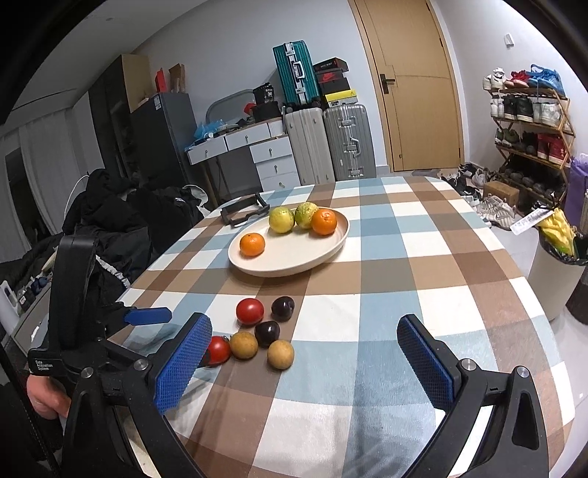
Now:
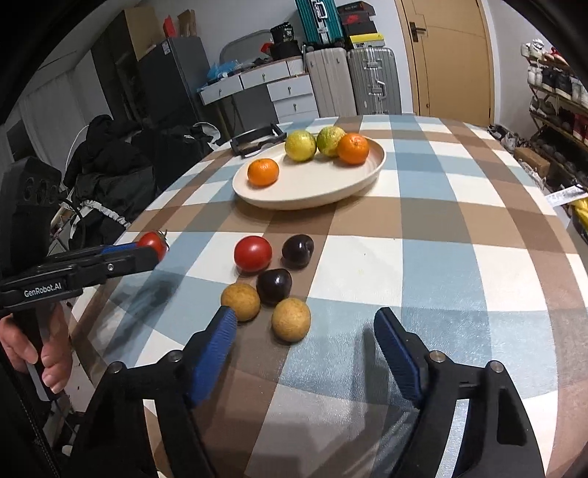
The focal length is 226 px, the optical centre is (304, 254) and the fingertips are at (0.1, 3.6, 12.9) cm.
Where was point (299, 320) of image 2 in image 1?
[286, 353]
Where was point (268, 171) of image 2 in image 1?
[257, 244]
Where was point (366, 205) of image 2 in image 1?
[334, 269]
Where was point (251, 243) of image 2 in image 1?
[248, 303]
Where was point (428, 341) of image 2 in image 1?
[379, 363]
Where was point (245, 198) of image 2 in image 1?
[239, 268]
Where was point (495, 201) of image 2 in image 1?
[443, 250]
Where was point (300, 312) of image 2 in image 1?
[286, 348]
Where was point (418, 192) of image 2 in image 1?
[376, 254]
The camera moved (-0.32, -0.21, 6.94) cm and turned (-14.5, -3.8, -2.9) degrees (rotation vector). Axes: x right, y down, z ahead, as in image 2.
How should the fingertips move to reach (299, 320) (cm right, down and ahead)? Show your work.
Same point in image 1: (286, 353)
Lens distortion: too large to triangulate
Depth by eye: about 12.6 cm
Right of the camera = (x - centre x) * depth / focal length = (299 - 304) * 12.6 / 226 = -0.3 cm
Down from the camera = (y - centre y) * depth / focal length = (320 - 254) * 12.6 / 226 = 3.7 cm
Offset = (right, down, depth) - fingertips = (-0.3, 3.7, 12.6) - (0.1, 3.6, 12.9) = (-0.4, 0.1, -0.3) cm
Between the fingers? yes
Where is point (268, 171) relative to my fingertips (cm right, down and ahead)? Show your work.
Same point in image 1: (257, 244)
Lens distortion: too large to triangulate
Depth by eye: about 27.0 cm
Right of the camera: about -4.6 cm
Down from the camera: about -10.5 cm
Offset = (right, down, depth) - fingertips = (-4.6, -10.5, 27.0) - (0.1, 3.6, 12.9) = (-4.7, -14.1, 14.1) cm
Between the fingers? no
